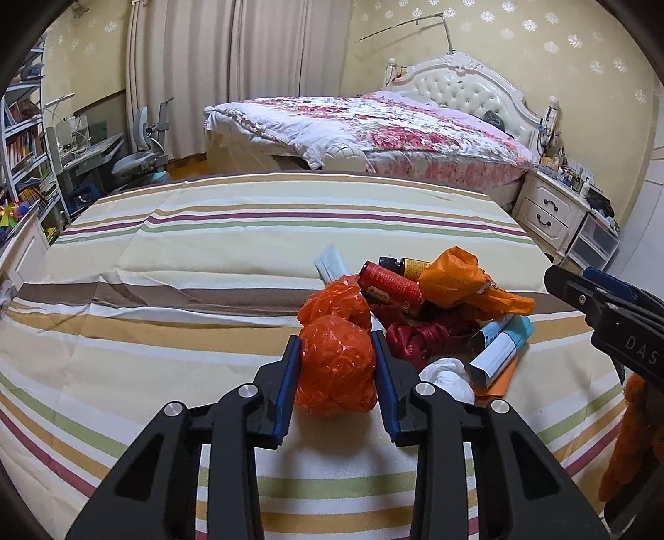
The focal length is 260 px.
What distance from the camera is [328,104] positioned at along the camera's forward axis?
45.37 inches

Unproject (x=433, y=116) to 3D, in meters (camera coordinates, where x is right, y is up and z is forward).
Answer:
(0.724, 1.202, 1.514)

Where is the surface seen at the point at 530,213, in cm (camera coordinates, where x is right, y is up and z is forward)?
(139.5, 46.9, 138.5)

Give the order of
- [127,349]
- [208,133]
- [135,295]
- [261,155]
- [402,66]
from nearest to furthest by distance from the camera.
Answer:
[127,349]
[135,295]
[261,155]
[208,133]
[402,66]

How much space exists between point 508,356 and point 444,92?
2.633 metres

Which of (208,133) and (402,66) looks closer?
(208,133)

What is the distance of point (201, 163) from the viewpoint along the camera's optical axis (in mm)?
2180

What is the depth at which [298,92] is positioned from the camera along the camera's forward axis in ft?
7.687

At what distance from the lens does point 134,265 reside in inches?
7.85

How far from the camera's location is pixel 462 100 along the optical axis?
1.687m

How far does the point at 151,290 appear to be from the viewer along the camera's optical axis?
180 millimetres

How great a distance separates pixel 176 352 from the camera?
145 millimetres

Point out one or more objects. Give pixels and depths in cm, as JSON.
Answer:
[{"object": "striped table", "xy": [186, 257], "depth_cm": 21.5}, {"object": "flowered bed", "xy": [373, 128], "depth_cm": 64.0}, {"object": "crumpled red bag", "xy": [337, 370], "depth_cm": 9.8}]

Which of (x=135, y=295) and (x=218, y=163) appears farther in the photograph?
(x=218, y=163)

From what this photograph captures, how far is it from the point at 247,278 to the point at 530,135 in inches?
91.83

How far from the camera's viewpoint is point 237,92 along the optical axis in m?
1.961

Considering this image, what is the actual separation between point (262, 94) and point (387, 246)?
284.3cm

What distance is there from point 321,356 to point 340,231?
17.9cm
